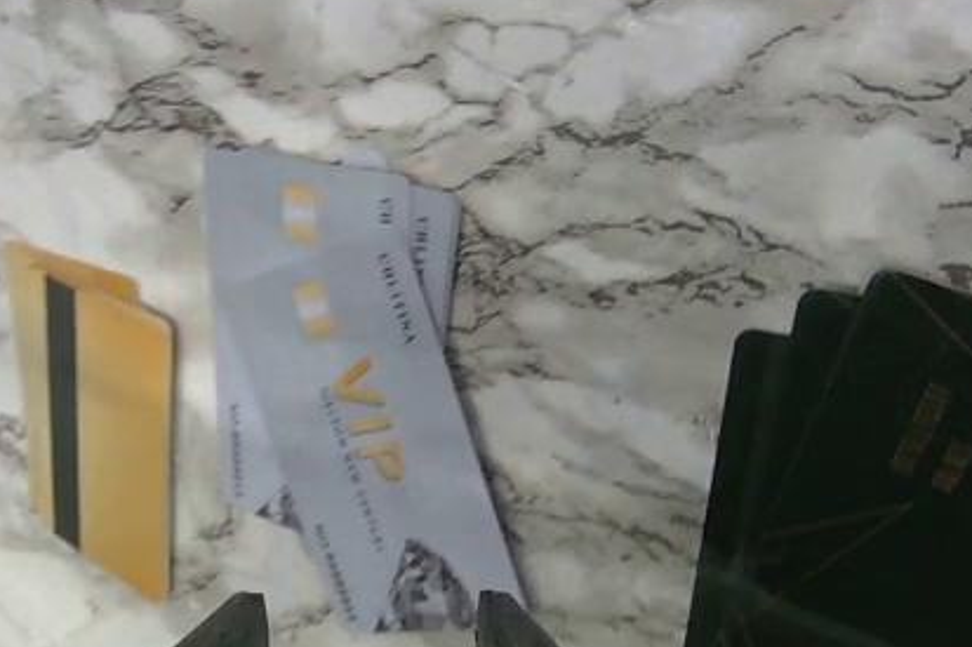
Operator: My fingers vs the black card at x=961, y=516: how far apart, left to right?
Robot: right by 88 millimetres
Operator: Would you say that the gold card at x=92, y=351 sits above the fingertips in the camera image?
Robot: yes
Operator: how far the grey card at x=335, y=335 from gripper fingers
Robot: 65 millimetres
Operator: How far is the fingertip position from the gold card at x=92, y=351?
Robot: 133 millimetres
